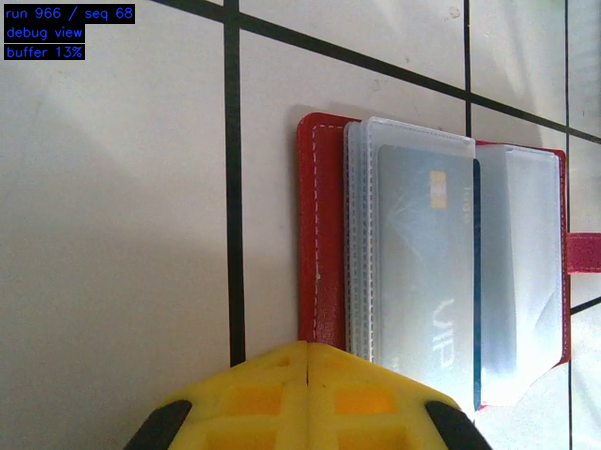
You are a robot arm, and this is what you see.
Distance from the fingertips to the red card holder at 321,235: 3 cm.
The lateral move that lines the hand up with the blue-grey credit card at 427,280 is 4 cm to the right.
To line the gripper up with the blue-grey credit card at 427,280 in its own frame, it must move 1 cm up.
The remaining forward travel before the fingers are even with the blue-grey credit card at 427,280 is 2 cm.
